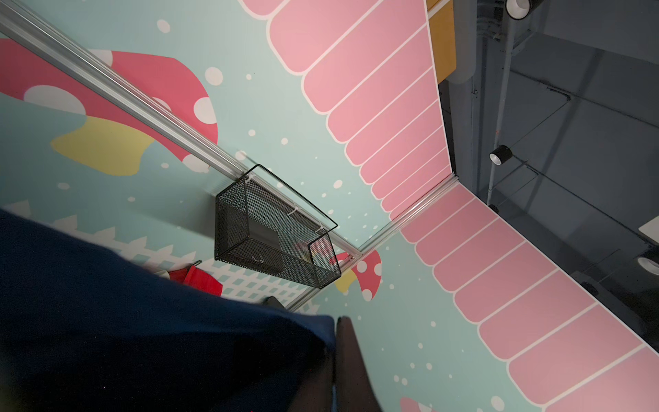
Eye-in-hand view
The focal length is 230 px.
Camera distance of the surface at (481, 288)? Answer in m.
Depth: 0.766 m.

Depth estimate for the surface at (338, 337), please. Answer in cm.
Approximately 8.0 cm.

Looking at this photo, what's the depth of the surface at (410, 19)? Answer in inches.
Close to 19.1 in.

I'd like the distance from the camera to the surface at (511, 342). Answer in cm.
Around 67.7 cm.

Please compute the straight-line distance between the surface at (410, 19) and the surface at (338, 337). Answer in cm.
Around 59.4 cm, point to point.

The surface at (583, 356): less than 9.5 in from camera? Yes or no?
no

